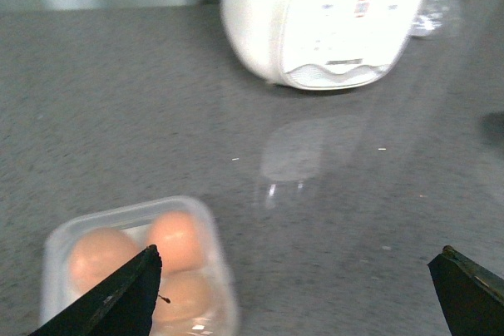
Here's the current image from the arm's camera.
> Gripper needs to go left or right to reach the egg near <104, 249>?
Left
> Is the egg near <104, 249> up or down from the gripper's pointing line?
Down
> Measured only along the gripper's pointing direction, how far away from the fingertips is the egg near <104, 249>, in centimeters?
7.1 centimeters
